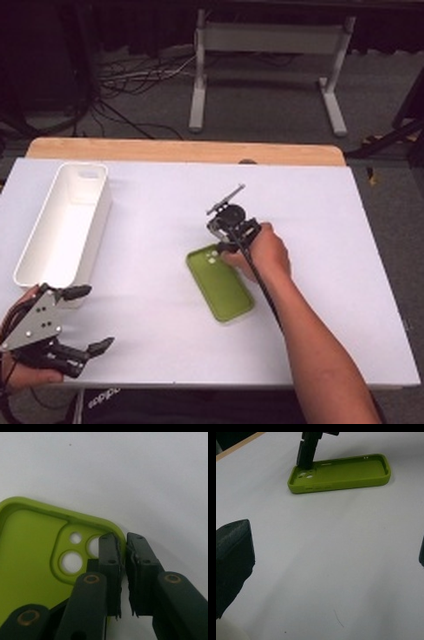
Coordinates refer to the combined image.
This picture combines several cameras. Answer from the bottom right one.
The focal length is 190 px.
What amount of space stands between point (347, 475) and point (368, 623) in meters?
0.222

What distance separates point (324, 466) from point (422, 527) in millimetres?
200

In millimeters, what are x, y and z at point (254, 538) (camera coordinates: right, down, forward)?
(-83, 3, 240)

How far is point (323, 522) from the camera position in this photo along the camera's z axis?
0.778 ft

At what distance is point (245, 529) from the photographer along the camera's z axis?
0.088 m

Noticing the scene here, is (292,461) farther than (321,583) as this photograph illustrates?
Yes

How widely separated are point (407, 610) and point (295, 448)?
39.5 centimetres

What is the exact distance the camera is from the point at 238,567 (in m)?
0.082

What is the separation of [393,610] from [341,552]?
0.075 metres

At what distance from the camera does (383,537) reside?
0.204 metres

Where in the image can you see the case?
(349, 472)

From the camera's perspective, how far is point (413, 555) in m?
0.182

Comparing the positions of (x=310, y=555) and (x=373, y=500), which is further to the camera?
(x=373, y=500)

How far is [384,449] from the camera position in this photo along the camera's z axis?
1.135 feet

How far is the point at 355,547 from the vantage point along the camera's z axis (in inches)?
7.95

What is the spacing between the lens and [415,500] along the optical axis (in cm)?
23.4

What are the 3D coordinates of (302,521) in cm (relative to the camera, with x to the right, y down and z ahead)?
(-2.3, -2.0, 24.7)

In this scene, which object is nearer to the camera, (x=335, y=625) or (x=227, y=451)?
(x=335, y=625)
